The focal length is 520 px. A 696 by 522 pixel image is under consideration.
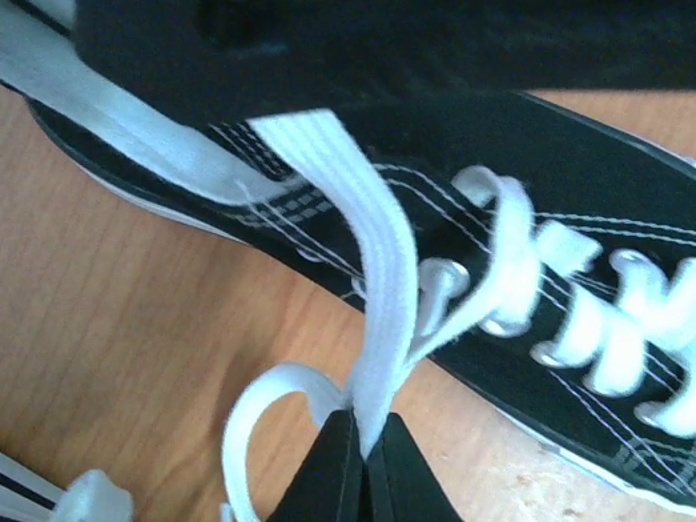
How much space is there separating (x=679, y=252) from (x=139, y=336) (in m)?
0.148

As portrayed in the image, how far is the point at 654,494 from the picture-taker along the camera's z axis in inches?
4.89

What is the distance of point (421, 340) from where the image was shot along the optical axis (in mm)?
98

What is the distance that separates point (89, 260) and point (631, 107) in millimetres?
174

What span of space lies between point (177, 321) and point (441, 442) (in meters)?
0.088

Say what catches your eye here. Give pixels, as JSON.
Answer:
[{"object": "flat white lace", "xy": [370, 282]}]

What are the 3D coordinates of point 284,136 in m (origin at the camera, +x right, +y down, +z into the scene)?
(-0.008, -0.016, 0.068)

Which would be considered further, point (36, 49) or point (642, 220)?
point (642, 220)

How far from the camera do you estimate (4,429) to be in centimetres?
15.6

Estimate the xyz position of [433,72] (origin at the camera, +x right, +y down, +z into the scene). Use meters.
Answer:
(0.007, -0.016, 0.043)

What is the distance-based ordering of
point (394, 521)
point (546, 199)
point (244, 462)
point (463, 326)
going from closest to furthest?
1. point (394, 521)
2. point (463, 326)
3. point (546, 199)
4. point (244, 462)

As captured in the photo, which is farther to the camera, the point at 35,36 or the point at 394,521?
the point at 35,36

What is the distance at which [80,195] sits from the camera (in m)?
0.157

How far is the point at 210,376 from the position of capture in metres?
0.158

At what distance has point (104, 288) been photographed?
0.515 feet

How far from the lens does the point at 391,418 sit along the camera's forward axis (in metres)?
0.088

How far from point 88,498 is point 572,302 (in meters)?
0.121

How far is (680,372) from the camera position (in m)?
0.111
